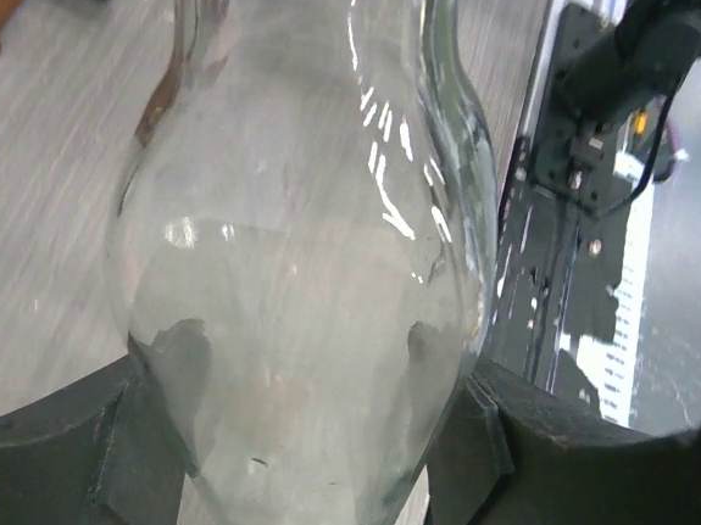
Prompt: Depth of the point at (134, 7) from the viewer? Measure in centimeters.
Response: That's 34.2 centimeters.

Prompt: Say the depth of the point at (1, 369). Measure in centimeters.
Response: 25.7 centimeters.

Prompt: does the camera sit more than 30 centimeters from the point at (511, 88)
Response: yes

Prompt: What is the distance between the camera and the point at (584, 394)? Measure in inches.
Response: Around 14.7 inches.

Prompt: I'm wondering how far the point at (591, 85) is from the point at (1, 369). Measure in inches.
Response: Around 17.5 inches.

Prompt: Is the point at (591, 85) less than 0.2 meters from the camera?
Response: no

